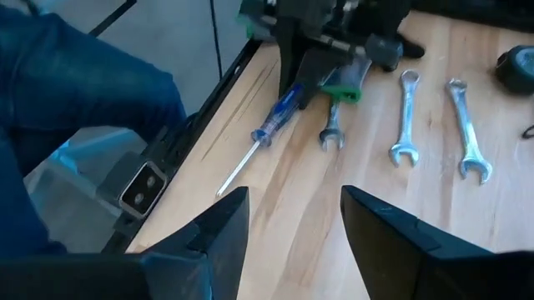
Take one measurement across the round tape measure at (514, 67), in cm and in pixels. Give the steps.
Real size: about 5.6 cm
Opposite edges: (514, 47), (514, 93)
Size in the image = 93 - 47 = 46 px
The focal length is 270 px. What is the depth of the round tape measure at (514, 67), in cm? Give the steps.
Distance from the camera = focal length * real size / size in the image = 270 * 5.6 / 46 = 32.9 cm
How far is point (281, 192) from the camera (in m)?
0.277
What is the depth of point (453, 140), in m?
0.304
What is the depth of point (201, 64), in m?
1.498
